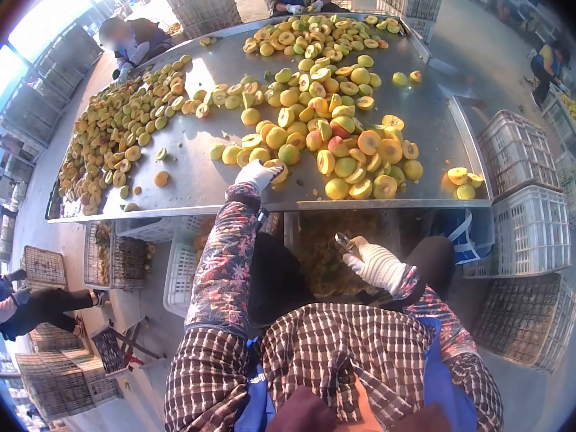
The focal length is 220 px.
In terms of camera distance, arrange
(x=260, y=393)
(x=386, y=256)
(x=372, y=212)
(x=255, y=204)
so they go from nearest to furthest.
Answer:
(x=260, y=393)
(x=386, y=256)
(x=255, y=204)
(x=372, y=212)

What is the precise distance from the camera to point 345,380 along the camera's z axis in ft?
0.66

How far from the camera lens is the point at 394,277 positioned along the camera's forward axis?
1.162ft

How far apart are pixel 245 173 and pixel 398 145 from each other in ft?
1.32

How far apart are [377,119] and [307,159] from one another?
0.848 ft

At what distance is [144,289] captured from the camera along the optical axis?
1.00 metres

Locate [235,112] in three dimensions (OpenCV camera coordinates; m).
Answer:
(-0.188, -0.372, 0.716)

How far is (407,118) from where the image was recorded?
1.949 ft

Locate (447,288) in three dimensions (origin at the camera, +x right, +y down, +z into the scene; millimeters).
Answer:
(375, 166, 397)

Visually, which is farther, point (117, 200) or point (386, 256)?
point (117, 200)

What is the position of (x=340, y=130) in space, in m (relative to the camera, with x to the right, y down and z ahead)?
(0.137, -0.226, 0.539)

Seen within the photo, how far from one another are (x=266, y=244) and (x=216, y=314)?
34.5 cm

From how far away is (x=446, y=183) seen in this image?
1.729 feet

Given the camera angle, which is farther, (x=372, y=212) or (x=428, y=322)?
(x=372, y=212)

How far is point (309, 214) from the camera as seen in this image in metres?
0.90

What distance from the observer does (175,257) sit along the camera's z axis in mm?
761

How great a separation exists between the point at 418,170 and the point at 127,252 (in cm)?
131.4

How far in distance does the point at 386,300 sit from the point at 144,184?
2.872 feet

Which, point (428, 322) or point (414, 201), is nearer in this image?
point (428, 322)

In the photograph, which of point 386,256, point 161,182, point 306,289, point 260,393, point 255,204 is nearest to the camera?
point 260,393

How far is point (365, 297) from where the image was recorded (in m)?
0.52

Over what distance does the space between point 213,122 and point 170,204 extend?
12.86 inches

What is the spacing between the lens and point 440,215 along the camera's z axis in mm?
729
